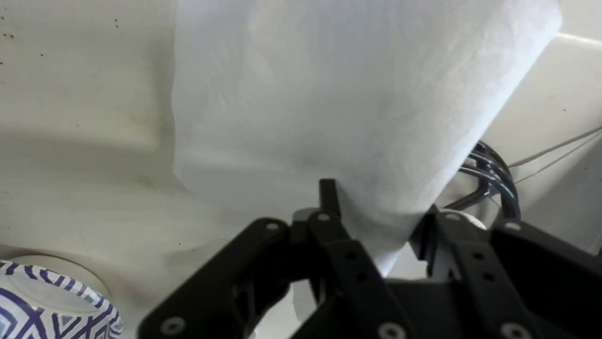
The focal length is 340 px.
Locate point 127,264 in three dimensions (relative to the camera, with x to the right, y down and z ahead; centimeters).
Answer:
(-17.5, 9.3, 34.2)

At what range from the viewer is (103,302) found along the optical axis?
0.318m

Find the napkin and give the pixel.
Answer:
(324,94)

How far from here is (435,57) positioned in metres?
0.124

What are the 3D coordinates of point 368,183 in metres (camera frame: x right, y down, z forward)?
(0.027, 0.005, 0.145)

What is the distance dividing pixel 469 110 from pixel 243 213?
21.2cm

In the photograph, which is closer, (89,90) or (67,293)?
(89,90)

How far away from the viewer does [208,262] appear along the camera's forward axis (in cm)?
10.3

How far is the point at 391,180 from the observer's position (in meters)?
0.139

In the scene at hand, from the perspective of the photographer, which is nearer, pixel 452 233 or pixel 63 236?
pixel 452 233

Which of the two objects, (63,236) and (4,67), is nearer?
(4,67)

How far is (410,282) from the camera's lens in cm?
9.6

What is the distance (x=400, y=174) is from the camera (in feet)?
0.452

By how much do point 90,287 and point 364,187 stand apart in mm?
288

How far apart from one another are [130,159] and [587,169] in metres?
0.342

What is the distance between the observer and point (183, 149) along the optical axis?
9.93 inches

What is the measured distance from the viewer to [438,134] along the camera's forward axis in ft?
0.427

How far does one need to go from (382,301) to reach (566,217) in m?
0.288
